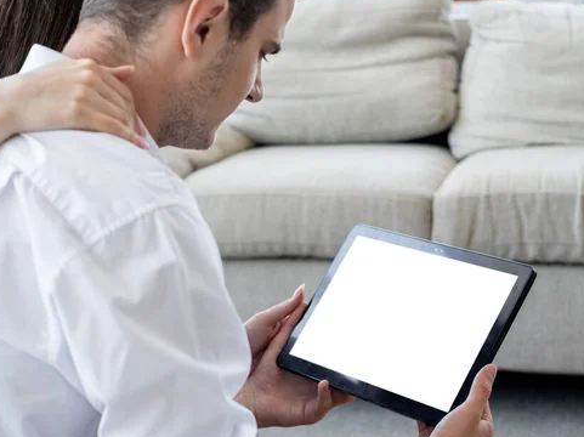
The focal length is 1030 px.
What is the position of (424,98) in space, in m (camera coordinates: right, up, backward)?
(0.33, 0.30, -2.60)

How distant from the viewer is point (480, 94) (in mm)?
2552

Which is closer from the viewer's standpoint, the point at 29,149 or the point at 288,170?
the point at 29,149

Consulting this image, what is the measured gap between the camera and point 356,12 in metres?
2.66

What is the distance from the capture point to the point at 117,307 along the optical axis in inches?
28.2

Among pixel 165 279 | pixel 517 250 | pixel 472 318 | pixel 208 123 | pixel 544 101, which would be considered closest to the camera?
pixel 165 279

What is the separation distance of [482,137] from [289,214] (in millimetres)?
598

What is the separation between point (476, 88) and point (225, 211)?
768 mm

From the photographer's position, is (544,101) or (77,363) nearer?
(77,363)

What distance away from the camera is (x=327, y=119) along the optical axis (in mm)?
2620

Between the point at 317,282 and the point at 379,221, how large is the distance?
19 centimetres

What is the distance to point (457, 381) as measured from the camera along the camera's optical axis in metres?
1.13

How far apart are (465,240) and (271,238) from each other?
408 mm

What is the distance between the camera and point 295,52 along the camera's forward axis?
8.79 feet

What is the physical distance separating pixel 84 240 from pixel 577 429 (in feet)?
5.19

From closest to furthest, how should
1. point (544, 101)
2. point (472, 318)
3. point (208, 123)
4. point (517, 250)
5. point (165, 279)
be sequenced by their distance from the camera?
1. point (165, 279)
2. point (208, 123)
3. point (472, 318)
4. point (517, 250)
5. point (544, 101)

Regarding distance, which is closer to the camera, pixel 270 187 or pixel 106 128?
pixel 106 128

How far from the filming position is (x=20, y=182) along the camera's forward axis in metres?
0.75

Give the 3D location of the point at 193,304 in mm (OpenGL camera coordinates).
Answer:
(-72, -62, -752)

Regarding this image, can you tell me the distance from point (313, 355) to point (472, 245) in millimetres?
920

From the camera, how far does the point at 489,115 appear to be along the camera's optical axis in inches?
98.7

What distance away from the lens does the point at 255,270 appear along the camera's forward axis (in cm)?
223

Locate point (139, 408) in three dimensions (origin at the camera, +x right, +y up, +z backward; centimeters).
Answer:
(-11, -14, -73)
